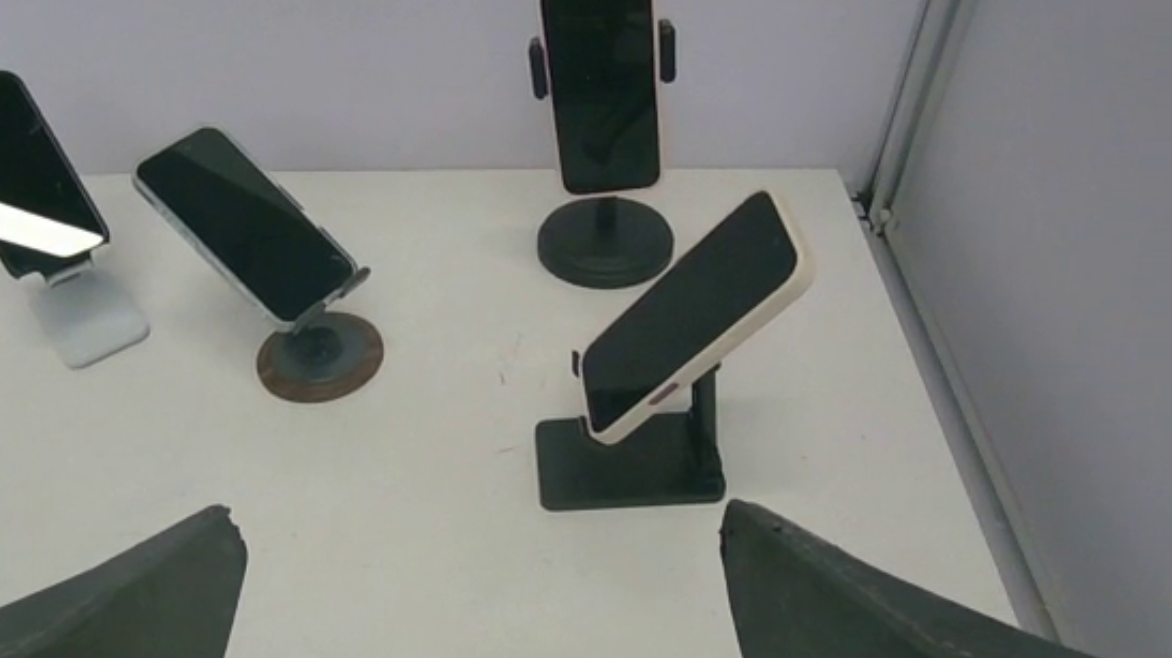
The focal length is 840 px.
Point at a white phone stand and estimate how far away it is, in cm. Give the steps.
Pixel: (88, 316)
Edge pixels: (45, 333), (125, 293)
Span in pixels = sqrt((125 - 45)^2 + (333 - 293)^2) = 89 px
Real span: about 6.9 cm
Depth = focal length * real span / span in pixels = 840 * 6.9 / 89 = 65.1 cm
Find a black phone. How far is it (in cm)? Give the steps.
Pixel: (594, 9)
Edge pixels: (549, 84), (655, 75)
Span in pixels = sqrt((655 - 549)^2 + (84 - 75)^2) = 106 px
Real span: about 7.0 cm
Depth = focal length * real span / span in pixels = 840 * 7.0 / 106 = 55.5 cm
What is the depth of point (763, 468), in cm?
52.8
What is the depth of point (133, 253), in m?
0.730
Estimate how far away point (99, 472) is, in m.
0.556
